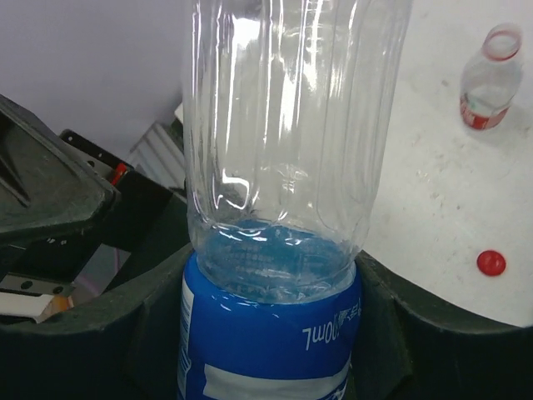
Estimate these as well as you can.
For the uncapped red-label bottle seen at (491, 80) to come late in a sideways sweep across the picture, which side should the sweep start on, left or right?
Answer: left
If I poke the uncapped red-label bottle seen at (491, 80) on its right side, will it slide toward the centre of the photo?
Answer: yes
